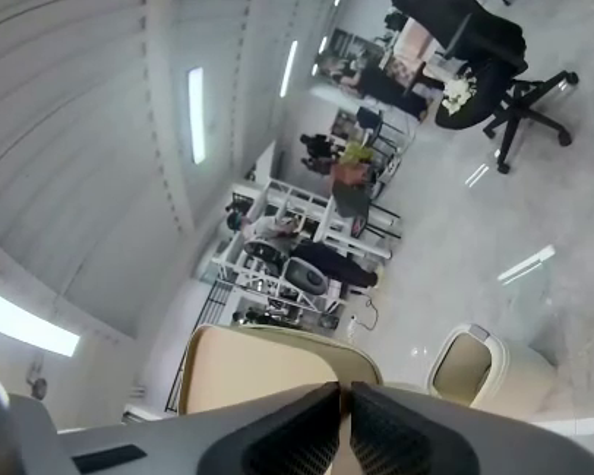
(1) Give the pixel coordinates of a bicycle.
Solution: Not visible
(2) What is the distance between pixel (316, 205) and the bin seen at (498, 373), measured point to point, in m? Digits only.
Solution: 3.7
